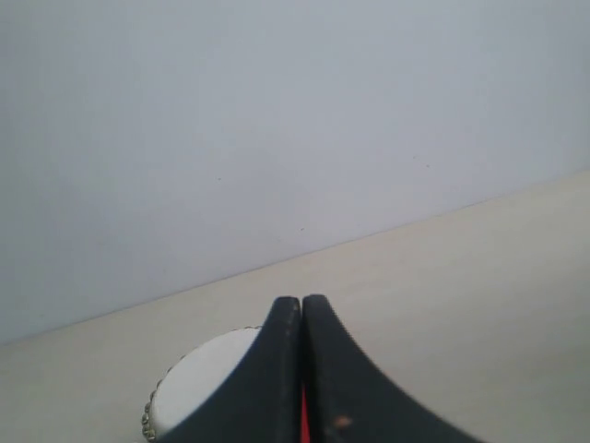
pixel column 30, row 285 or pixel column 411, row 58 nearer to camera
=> Pixel column 411, row 58
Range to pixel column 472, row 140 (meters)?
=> 0.635m
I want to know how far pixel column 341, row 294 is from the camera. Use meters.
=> 0.573m
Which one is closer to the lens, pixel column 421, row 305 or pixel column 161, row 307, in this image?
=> Pixel column 421, row 305
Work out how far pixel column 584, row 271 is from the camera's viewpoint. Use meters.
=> 0.465m
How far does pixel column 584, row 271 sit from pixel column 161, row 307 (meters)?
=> 0.563m
